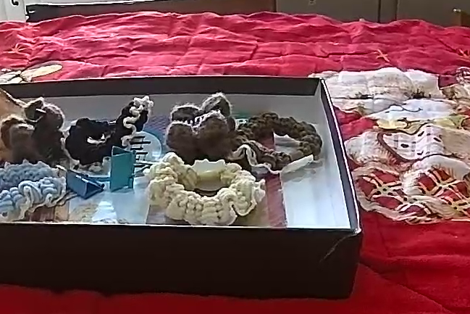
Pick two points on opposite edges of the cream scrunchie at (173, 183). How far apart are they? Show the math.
Real size ~ 6.5 cm
Edge pixels: (149, 183), (259, 201)
Size in the image = sqrt((259 - 149)**2 + (201 - 183)**2) = 111 px
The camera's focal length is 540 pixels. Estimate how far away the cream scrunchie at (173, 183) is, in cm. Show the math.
Depth = focal length * real size / size in the image = 540 * 6.5 / 111 = 31.6 cm
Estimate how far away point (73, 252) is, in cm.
26.9
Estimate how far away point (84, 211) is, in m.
0.337
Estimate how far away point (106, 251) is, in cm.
26.7
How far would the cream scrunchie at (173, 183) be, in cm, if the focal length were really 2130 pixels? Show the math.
Depth = focal length * real size / size in the image = 2130 * 6.5 / 111 = 124.7 cm
